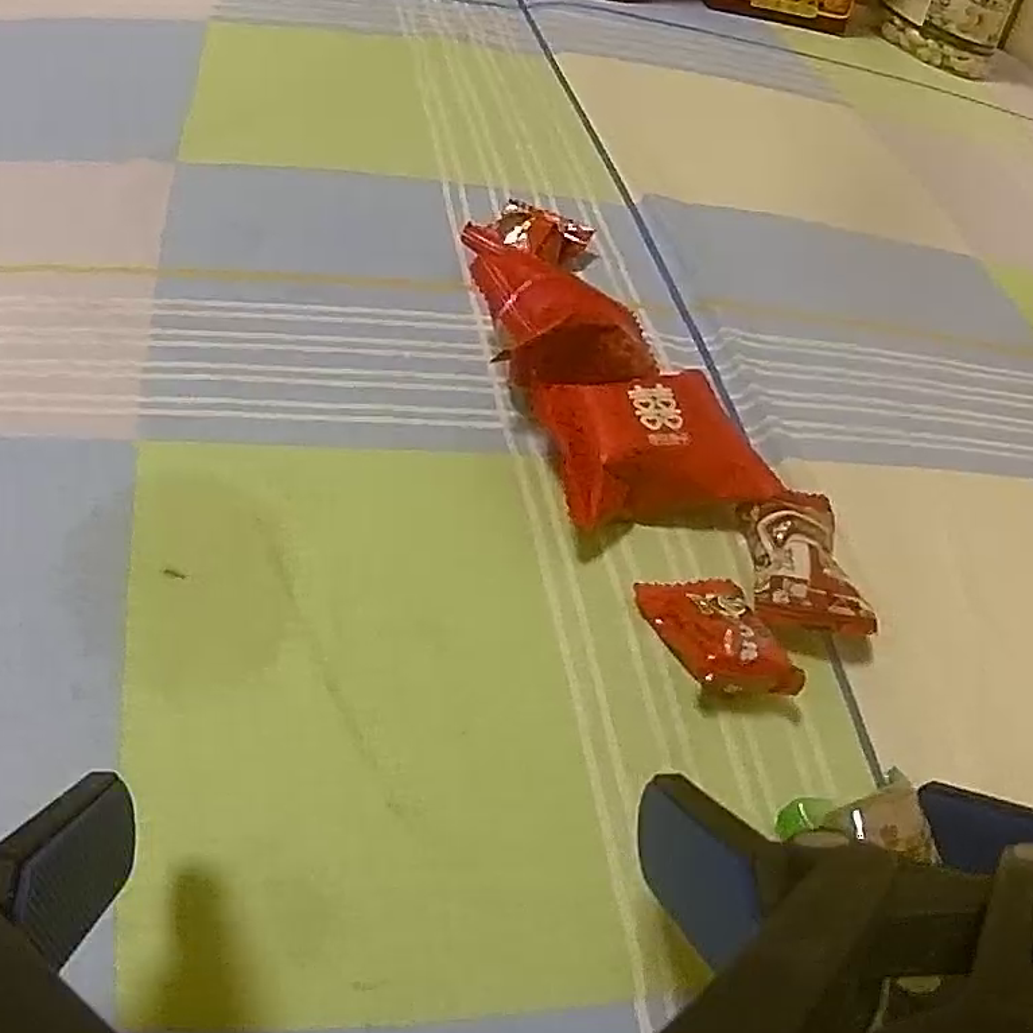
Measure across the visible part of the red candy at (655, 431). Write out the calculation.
Real span ≈ 3.7 cm
Edges: (647, 378), (668, 516)
Span in pixels = √((668 - 647)² + (516 - 378)²) = 140 px
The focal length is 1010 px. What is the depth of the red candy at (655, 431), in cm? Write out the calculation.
Depth = focal length · real span / span in pixels = 1010 · 3.7 / 140 = 26.7 cm
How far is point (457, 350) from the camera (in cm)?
29.8
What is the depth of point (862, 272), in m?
0.37
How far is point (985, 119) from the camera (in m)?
0.53
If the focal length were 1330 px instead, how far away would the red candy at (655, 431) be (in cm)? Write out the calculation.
Depth = focal length · real span / span in pixels = 1330 · 3.7 / 140 = 35.1 cm
